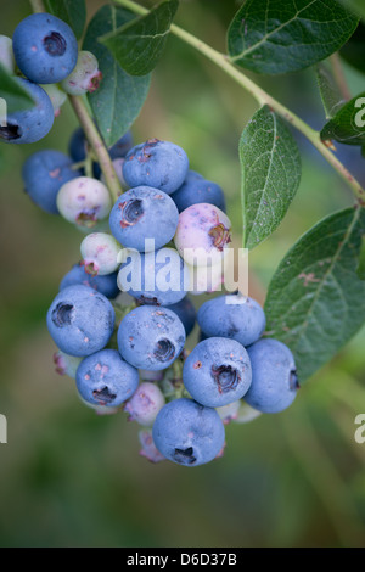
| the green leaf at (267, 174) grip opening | 1.2 centimetres |
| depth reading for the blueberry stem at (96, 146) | 18.8 centimetres |
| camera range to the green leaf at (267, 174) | 18.0 centimetres |
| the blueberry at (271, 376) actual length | 1.6 centimetres |
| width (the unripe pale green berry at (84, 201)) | 1.2 centimetres |
